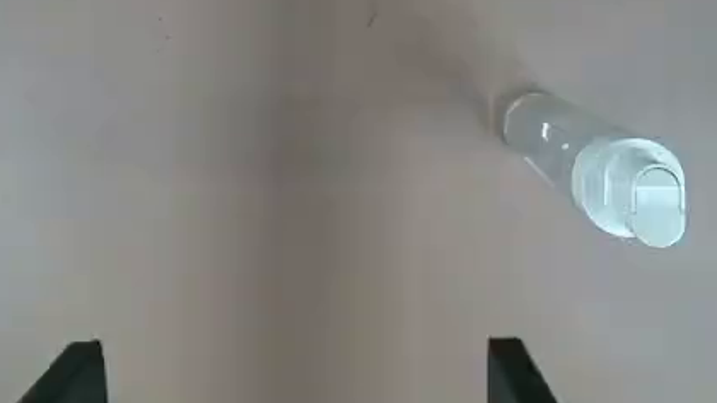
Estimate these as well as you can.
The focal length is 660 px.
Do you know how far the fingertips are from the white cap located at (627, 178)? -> 27.2 cm
